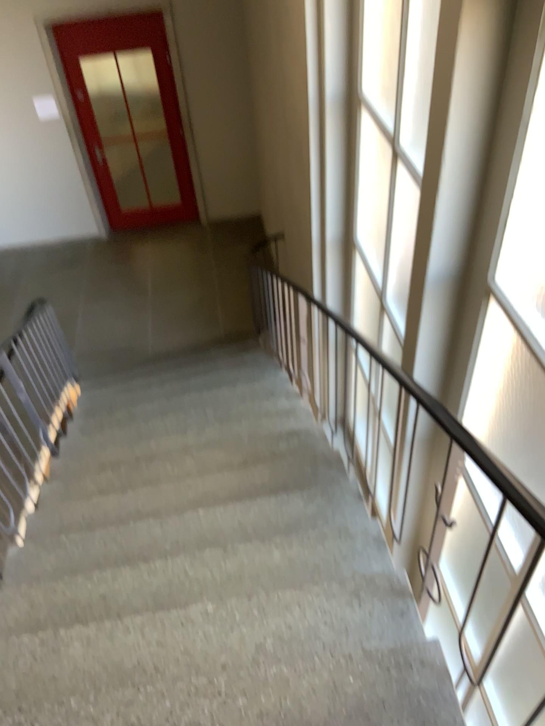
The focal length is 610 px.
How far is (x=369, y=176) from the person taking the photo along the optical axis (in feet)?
11.3

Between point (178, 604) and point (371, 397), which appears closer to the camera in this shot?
point (178, 604)

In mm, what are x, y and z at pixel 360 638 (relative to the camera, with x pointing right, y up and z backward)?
(289, -915, -1966)

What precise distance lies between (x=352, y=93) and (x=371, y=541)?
2.28m

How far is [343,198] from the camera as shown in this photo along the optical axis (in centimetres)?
356

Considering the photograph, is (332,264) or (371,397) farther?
(332,264)

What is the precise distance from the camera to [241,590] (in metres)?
2.28

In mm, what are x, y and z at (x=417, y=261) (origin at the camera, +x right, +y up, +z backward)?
(520, 337, -2166)

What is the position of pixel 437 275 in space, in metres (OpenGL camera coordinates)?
(0.58, 0.28, -2.14)

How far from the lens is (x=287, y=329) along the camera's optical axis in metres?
4.25

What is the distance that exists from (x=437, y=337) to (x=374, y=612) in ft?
3.37

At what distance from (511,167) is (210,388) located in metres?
3.24

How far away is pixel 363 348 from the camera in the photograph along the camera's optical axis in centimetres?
237

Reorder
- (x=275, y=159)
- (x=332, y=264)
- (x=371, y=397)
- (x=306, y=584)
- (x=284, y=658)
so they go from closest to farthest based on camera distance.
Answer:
(x=284, y=658), (x=306, y=584), (x=371, y=397), (x=332, y=264), (x=275, y=159)

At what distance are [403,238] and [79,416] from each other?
113 inches

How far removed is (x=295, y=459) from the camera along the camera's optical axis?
327 centimetres

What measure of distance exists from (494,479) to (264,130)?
4155 millimetres

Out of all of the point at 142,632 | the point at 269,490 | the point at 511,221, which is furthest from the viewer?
the point at 269,490

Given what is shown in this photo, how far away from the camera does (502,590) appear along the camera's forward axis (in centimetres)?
222

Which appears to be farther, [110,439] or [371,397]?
[110,439]

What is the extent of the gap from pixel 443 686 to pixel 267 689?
51 cm

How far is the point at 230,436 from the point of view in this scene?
3699 mm

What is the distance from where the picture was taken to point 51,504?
3.09 metres
